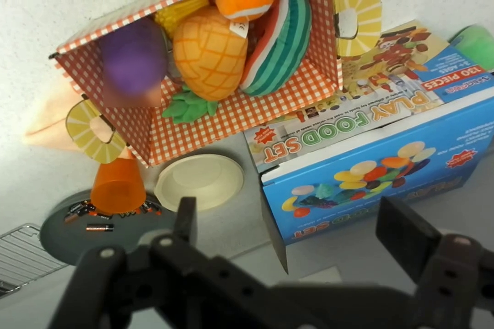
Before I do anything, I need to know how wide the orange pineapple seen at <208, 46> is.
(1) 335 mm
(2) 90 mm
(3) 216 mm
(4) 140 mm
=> (2)
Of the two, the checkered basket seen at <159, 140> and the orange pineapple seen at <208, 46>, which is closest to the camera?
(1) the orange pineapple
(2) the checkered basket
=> (1)
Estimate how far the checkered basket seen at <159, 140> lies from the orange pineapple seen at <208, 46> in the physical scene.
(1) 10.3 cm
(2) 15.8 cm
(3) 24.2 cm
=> (2)
